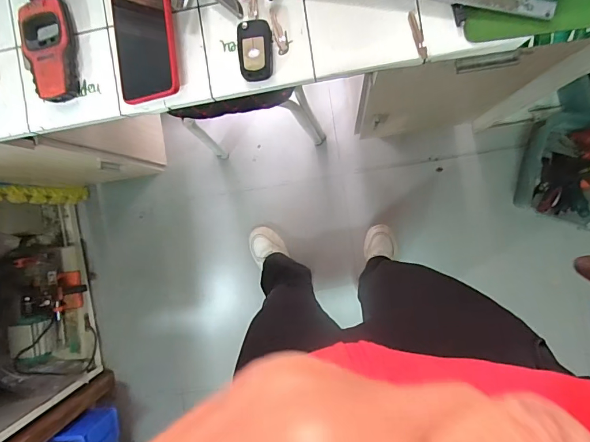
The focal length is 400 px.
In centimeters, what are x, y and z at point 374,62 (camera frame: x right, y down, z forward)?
(8.7, -17.4, 43.6)

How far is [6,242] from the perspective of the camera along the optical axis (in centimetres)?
114.4

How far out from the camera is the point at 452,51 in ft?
1.40

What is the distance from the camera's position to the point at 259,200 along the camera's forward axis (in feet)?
4.04

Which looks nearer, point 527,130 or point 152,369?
point 527,130

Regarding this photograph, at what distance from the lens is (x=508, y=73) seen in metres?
1.00

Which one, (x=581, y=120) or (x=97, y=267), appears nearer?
(x=581, y=120)

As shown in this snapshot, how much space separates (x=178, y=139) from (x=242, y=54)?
79.3 cm

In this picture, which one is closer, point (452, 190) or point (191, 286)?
point (452, 190)

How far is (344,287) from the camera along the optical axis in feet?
3.74

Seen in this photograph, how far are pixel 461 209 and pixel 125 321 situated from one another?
44.16 inches

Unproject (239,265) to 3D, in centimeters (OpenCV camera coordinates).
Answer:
(-17.8, 14.5, 129.1)

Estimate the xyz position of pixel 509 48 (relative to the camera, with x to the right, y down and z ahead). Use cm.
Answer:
(22.9, -18.5, 42.6)

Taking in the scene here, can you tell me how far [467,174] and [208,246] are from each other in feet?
2.65

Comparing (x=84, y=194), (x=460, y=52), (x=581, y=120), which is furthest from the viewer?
(x=84, y=194)

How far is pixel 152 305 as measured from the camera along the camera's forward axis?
1343 mm

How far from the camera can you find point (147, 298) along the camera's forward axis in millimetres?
1339

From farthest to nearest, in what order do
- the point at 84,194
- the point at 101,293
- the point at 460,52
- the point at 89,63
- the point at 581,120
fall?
1. the point at 101,293
2. the point at 84,194
3. the point at 581,120
4. the point at 89,63
5. the point at 460,52

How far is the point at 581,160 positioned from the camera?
3.117 ft

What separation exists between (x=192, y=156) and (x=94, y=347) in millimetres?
676

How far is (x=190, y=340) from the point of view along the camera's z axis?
1.35m

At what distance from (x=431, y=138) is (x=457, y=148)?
0.253 feet

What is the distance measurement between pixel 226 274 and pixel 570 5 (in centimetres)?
110.8
